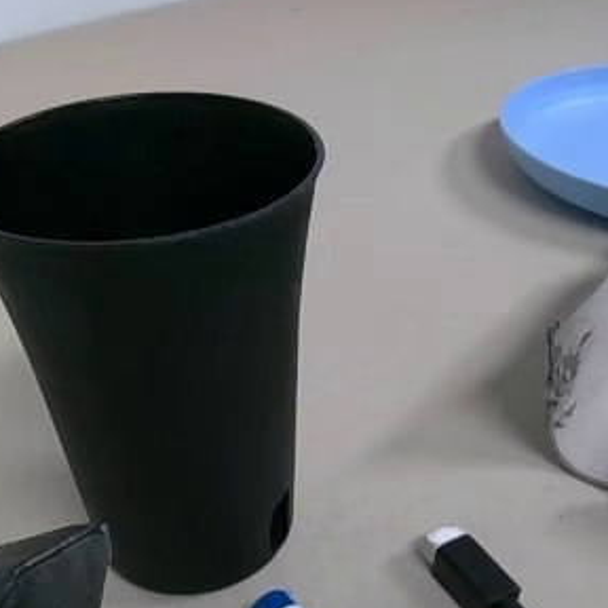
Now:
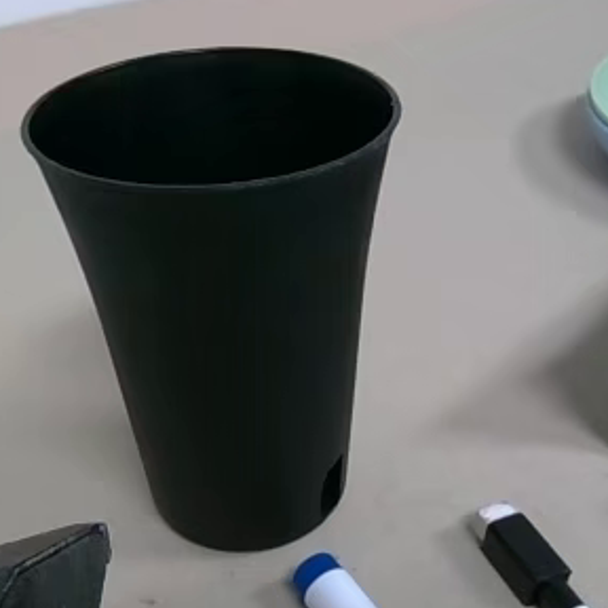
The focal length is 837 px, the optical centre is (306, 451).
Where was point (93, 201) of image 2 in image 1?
[23, 260]
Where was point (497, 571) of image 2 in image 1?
[448, 594]
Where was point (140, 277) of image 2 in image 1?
[74, 330]
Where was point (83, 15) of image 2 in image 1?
out of view
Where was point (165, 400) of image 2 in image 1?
[107, 450]
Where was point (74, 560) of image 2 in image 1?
on the gripper
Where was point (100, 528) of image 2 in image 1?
on the gripper
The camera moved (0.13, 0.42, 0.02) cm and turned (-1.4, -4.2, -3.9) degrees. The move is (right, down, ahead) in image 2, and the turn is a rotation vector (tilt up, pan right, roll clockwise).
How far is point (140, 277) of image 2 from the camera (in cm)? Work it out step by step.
Same point in image 1: (74, 330)
Lens distortion: small
With the camera's turn undone = (74, 330) rotated by (1.4, 4.2, 3.9) degrees = (147, 298)
Shift in y = 298 − 277 = 21 px
Pixels from centre = 298 − 451 = -153 px
Depth = (focal length × move down − pixels from centre × move ahead) / shift = (837 × 0.42 − (-153) × 0.02) / 21 = (351.54 − (-3.06)) / 21 = 354.6 / 21 = 16.9 cm
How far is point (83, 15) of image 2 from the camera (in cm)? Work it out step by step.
Same point in image 1: out of view, so can't triangulate
Depth by eye ≈ 59.7 cm
